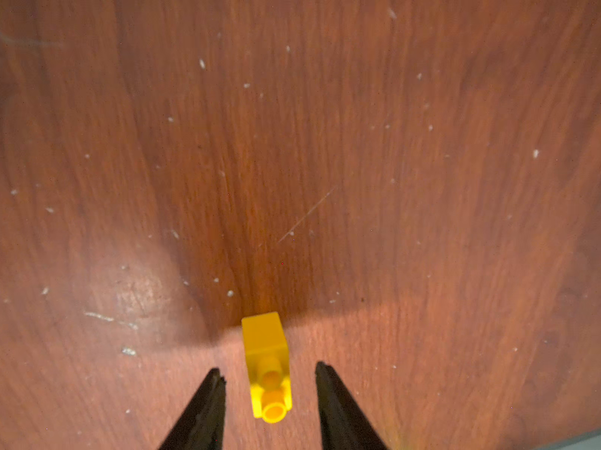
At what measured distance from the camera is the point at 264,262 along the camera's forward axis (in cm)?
9.7

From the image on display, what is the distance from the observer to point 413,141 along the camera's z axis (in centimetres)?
9.7

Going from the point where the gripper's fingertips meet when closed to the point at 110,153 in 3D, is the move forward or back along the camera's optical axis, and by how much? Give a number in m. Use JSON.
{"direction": "back", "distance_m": 0.020}

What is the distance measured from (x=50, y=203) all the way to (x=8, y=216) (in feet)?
0.045

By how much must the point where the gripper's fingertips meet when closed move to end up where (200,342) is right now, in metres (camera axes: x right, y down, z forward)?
(-0.032, -0.007, 0.008)

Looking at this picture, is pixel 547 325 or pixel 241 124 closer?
pixel 241 124

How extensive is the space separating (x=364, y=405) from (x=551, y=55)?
16.1 cm

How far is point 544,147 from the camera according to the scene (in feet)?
0.369

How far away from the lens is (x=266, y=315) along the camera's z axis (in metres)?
0.099

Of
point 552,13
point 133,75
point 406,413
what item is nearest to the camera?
point 133,75

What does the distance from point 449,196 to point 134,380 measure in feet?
0.491

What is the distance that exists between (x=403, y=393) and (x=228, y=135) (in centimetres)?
15.2

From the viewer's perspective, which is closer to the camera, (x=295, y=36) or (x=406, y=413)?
(x=295, y=36)

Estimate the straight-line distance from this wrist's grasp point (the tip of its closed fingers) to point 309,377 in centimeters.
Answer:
3.7

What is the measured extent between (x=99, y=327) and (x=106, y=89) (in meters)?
0.079

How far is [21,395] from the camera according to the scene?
89mm

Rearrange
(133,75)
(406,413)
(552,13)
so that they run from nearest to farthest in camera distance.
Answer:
(133,75) → (552,13) → (406,413)

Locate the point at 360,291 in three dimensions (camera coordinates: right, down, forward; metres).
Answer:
(0.025, 0.027, 0.113)

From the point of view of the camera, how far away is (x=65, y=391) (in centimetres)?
9.3

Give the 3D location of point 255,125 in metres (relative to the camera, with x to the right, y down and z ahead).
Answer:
(-0.015, -0.030, 0.082)

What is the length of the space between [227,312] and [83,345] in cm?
5.7

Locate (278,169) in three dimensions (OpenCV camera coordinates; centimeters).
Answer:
(-0.8, -1.8, 8.8)

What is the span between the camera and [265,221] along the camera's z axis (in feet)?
0.302

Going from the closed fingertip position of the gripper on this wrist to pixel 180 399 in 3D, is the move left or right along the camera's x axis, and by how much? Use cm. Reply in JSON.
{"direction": "left", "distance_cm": 4.5}

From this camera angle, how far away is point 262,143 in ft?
0.275

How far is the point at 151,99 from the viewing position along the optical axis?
0.072 metres

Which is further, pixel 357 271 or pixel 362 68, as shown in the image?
pixel 357 271
